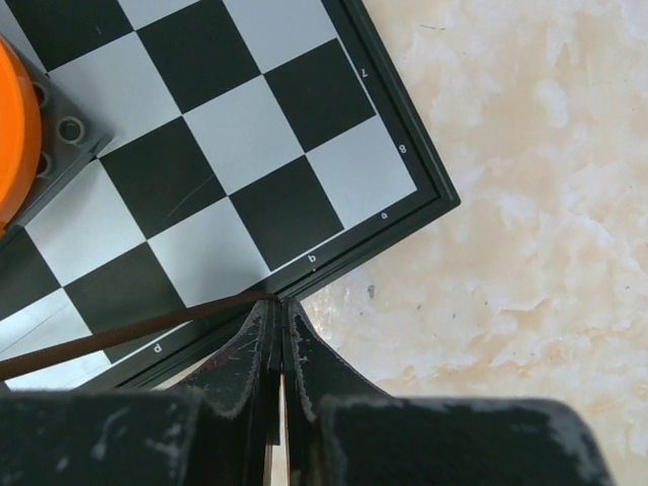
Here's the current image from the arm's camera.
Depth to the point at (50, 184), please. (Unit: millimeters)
147 mm
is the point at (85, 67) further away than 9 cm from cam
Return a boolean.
true
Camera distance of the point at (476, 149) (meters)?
0.220 m
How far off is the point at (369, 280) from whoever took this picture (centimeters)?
20.8 cm
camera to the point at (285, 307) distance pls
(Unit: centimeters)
13.1 cm
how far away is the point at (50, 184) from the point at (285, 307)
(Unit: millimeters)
95 mm
